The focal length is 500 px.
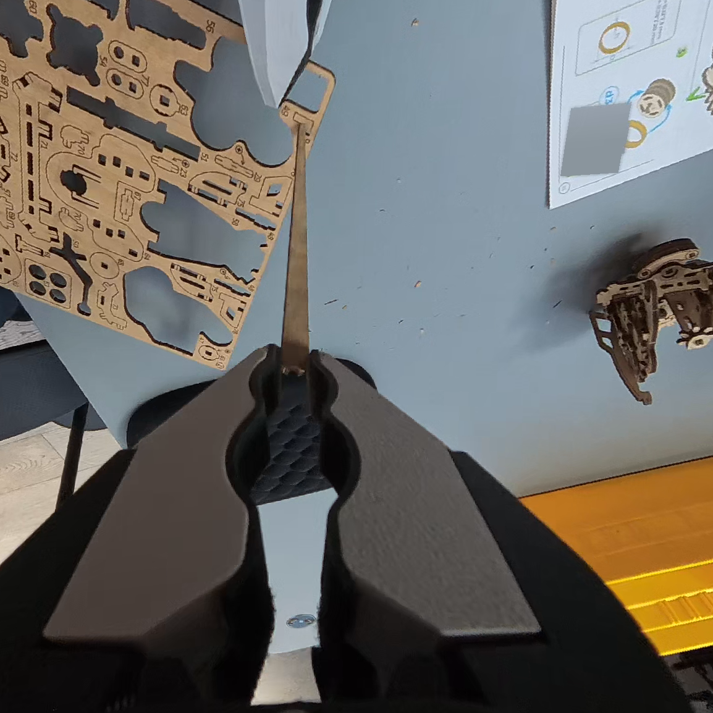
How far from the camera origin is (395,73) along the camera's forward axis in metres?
0.254

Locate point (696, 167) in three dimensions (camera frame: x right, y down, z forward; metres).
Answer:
(0.190, -0.105, 0.324)

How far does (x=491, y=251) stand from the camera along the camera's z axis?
0.325 m

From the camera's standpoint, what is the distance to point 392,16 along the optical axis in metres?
0.240

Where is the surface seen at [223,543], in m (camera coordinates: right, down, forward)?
(-0.021, 0.029, 0.072)

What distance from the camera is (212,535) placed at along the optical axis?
0.073 meters

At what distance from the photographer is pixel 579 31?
0.262 meters

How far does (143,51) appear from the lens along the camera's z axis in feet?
0.614

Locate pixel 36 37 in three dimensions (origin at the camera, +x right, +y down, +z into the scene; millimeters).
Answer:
(-125, -121, 190)

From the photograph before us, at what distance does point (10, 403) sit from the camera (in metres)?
0.433

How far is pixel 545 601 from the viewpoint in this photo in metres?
0.069

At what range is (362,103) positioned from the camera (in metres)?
0.257
